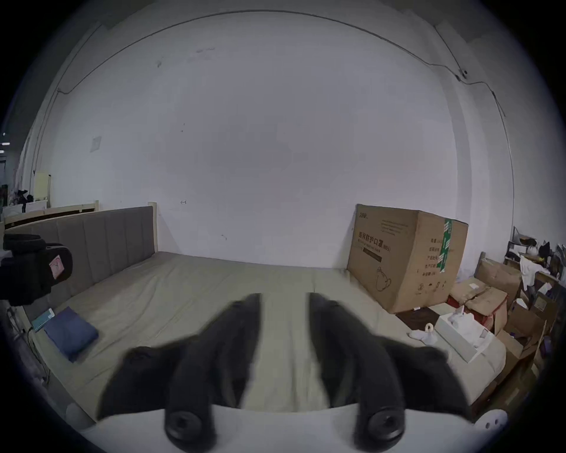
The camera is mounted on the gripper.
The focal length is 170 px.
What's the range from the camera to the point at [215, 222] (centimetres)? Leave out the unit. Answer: 110.2
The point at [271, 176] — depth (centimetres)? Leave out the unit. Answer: 106.9
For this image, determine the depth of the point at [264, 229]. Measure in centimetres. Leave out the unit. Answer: 112.4
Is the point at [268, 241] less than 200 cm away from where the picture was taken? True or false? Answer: true
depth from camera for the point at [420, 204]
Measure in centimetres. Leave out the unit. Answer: 108.1
